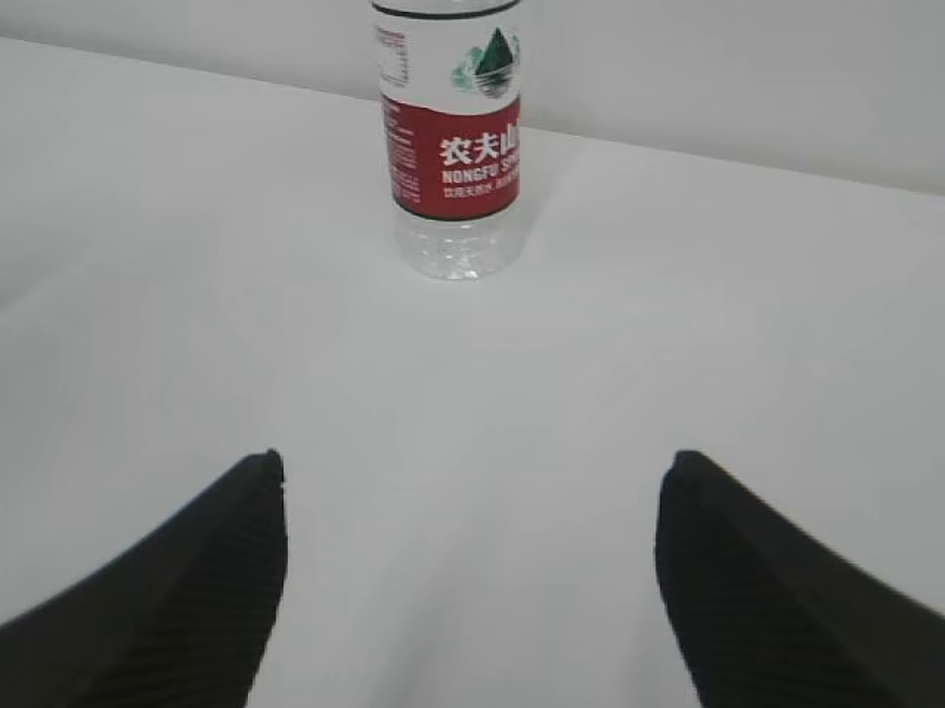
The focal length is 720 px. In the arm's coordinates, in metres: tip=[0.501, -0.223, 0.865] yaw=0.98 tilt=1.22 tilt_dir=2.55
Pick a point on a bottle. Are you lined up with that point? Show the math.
Bottle: at (448, 52)
Spot straight below the gripper: below the picture
Gap right in the picture ≈ -0.003 m
Gap up in the picture ≈ 0.211 m
Picture right, in the arm's axes = (cos(yaw), sin(yaw)) = (cos(0.98), sin(0.98)) = (0.557, 0.830)
Picture up, in the arm's axes = (-sin(yaw), cos(yaw)) = (-0.830, 0.557)
Move = gap right × picture right + gap up × picture up = -0.003 × (0.557, 0.830) + 0.211 × (-0.830, 0.557) = (-0.177, 0.115) m
Goal = tip + move = (0.501, -0.223) + (-0.177, 0.115) = (0.324, -0.108) m
Length of the move = √((-0.177)² + 0.115²) = 0.211 m
Lined up (within 0.02 m)? 0.211 ≥ 0.02, so no
